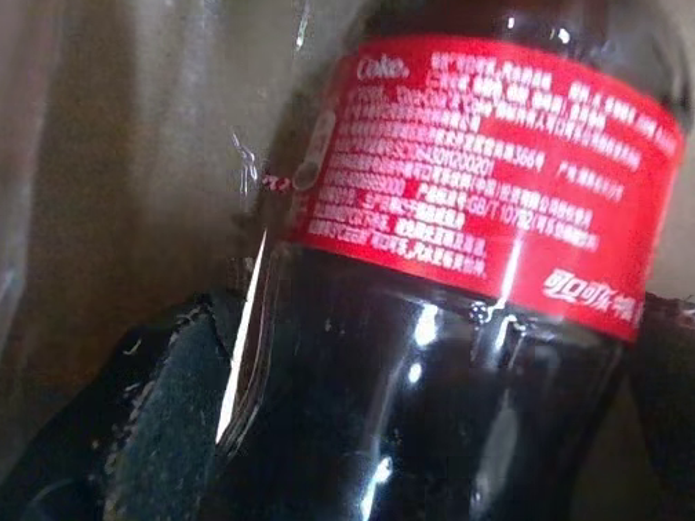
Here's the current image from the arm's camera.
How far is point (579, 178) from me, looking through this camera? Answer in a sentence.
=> Relative to the camera, point (579, 178) sits at a depth of 6.8 cm.
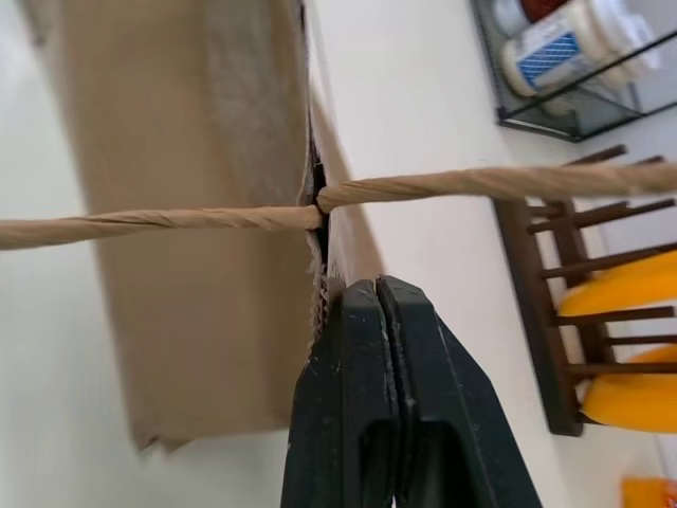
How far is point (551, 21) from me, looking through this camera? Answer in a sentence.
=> Relative to the camera, point (551, 21) sits at a depth of 36.4 cm.
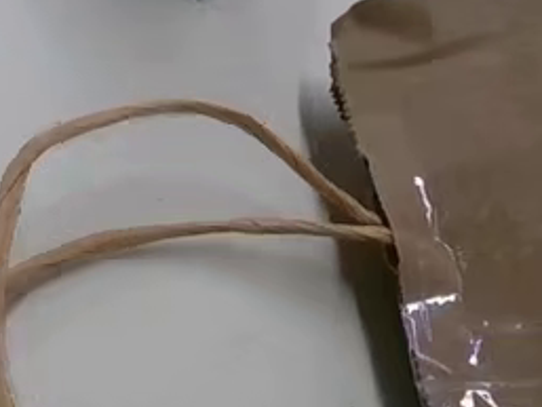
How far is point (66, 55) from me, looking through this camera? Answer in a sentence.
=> Relative to the camera, point (66, 55) sits at a depth of 18.7 cm.
